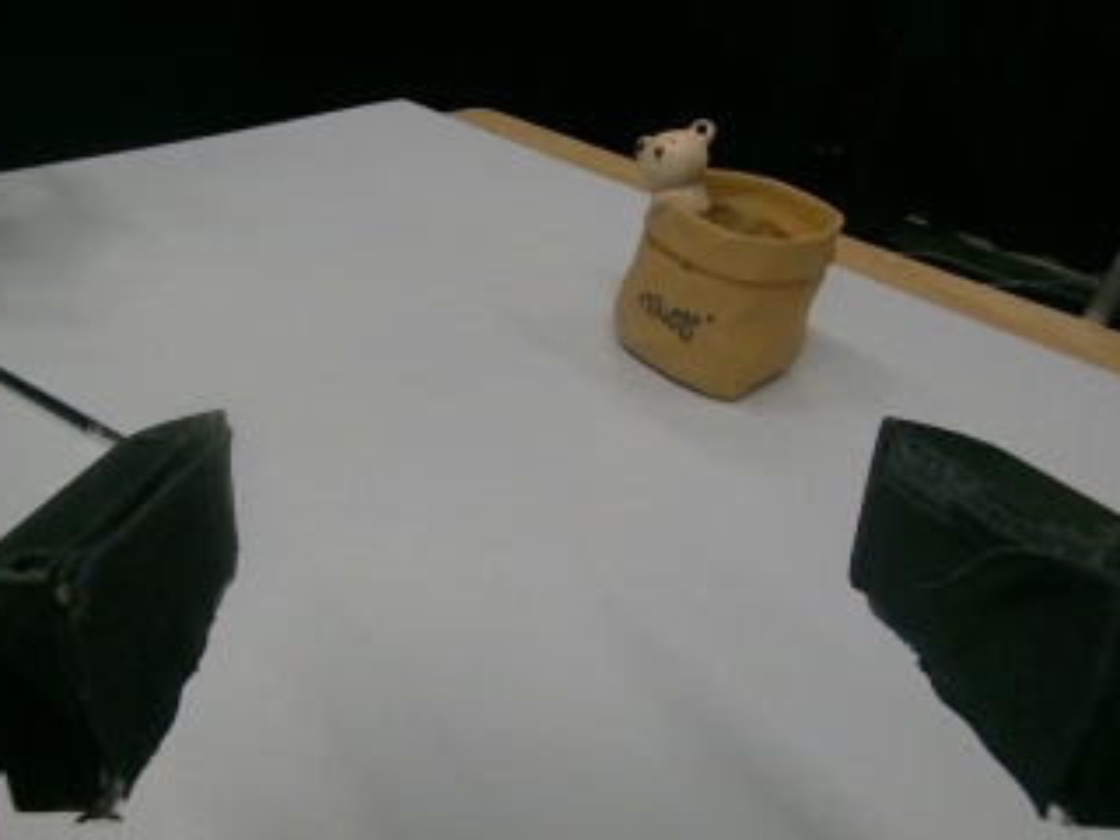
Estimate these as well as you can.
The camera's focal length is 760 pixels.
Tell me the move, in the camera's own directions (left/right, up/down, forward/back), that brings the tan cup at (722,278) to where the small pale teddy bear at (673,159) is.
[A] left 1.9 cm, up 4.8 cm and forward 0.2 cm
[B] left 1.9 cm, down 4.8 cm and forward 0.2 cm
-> [A]
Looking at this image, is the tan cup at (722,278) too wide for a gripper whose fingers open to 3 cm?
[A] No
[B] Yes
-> [B]
